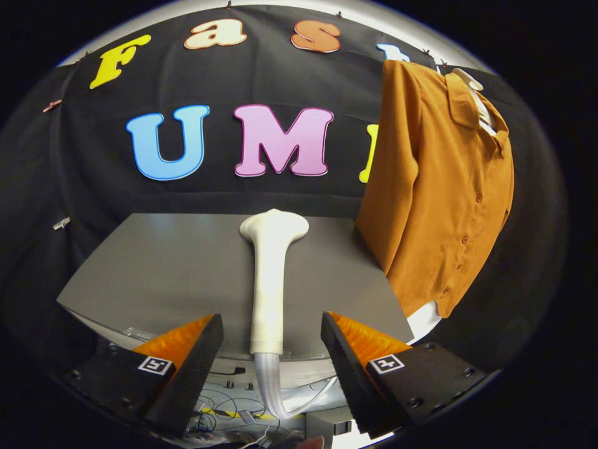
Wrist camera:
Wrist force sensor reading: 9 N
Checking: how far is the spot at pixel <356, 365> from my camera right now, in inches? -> 2.8 inches
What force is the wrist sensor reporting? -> The wrist sensor is reporting a force of 9 N.
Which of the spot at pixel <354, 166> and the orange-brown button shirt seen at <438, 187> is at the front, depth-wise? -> the orange-brown button shirt seen at <438, 187>
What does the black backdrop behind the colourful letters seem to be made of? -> Cloth or fabric
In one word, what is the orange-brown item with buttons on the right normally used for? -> Wearing
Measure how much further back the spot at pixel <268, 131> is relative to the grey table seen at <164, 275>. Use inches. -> 16.3 inches
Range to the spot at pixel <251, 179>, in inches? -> 29.3 inches
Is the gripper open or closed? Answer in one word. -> Open
